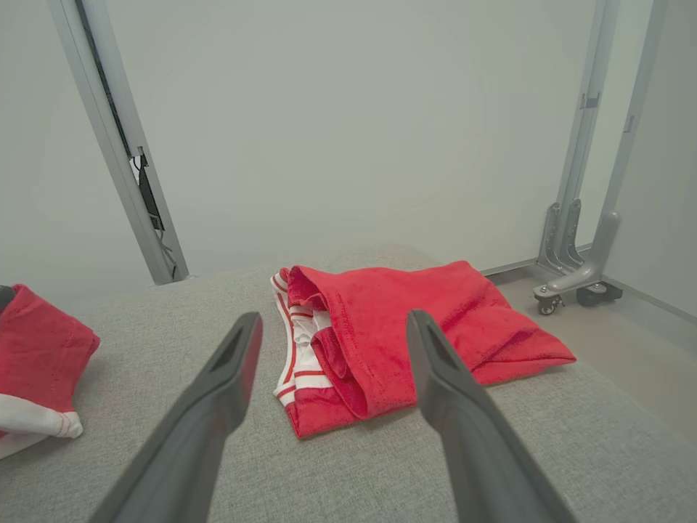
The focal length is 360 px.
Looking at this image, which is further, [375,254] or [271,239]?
[271,239]

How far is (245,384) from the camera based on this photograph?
8.5cm

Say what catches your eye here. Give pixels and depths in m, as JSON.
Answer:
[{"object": "garment", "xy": [32, 341], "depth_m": 0.224}]

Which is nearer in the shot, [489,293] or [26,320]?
[26,320]

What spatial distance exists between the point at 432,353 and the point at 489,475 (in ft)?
0.106

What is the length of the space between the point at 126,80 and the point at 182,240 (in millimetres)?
289

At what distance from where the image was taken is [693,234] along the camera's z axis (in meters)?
0.701

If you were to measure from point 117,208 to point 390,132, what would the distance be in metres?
0.562

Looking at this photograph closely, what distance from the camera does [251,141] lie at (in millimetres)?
696

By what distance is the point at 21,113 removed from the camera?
1.812ft

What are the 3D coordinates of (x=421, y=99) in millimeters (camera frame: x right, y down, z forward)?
(149, -337, 777)

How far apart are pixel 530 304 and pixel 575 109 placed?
1.594 feet

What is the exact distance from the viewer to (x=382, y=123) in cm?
76.8

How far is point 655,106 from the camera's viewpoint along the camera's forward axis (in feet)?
2.443

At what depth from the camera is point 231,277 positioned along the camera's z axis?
1.487 ft

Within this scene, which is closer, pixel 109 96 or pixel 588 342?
pixel 109 96

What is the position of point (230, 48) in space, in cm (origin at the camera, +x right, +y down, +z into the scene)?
(-20.7, -37.1, 63.5)

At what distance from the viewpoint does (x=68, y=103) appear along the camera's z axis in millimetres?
573
